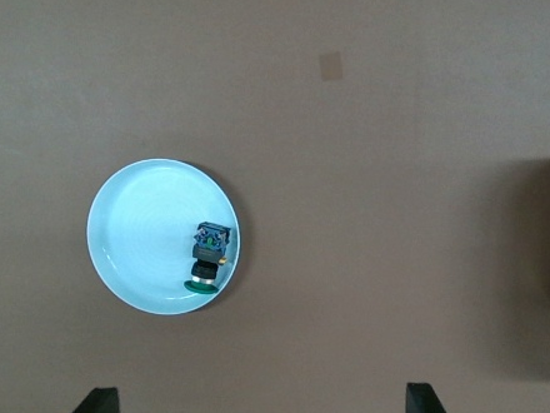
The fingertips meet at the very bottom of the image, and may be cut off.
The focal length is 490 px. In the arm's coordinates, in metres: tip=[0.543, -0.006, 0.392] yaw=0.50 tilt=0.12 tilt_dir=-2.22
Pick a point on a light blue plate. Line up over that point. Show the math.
Light blue plate: at (149, 208)
Spot straight below the gripper: (326, 216)
Offset right in the image ≈ -0.211 m
Offset up in the image ≈ 0.010 m
Image right, in the arm's axes = (cos(yaw), sin(yaw)) = (cos(0.50), sin(0.50)) = (0.878, 0.479)
Image up, in the arm's axes = (-sin(yaw), cos(yaw)) = (-0.479, 0.878)
Move = offset right × image right + offset up × image up = -0.211 × (0.878, 0.479) + 0.010 × (-0.479, 0.878) = (-0.190, -0.092) m
Goal = tip + move = (0.543, -0.006) + (-0.190, -0.092) = (0.353, -0.098) m
Distance to move = √((-0.190)² + (-0.092)²) = 0.211 m
Lined up already (within 0.02 m)? 0.211 ≥ 0.02, so no
